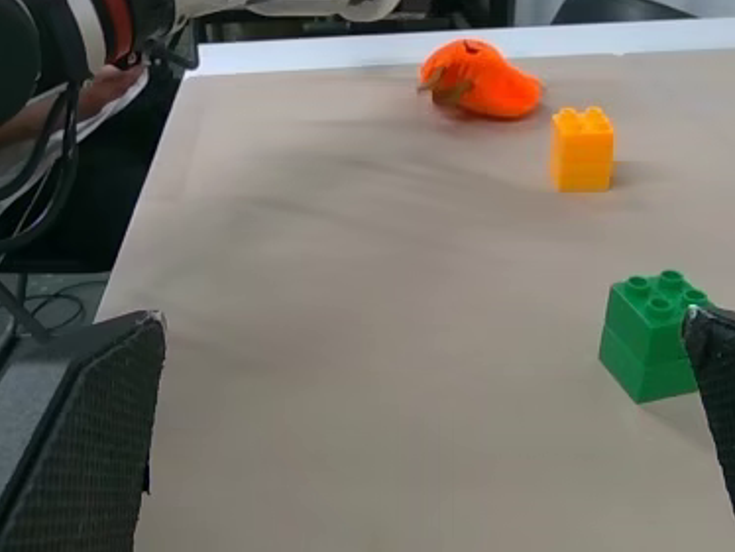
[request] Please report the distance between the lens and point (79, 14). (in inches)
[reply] 12.9in.
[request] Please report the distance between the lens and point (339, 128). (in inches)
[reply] 21.9in.
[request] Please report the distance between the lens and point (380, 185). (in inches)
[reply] 18.8in.
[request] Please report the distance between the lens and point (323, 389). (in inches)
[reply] 12.5in.
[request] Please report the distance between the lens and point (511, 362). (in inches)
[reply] 13.0in.
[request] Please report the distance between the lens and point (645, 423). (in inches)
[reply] 11.7in.
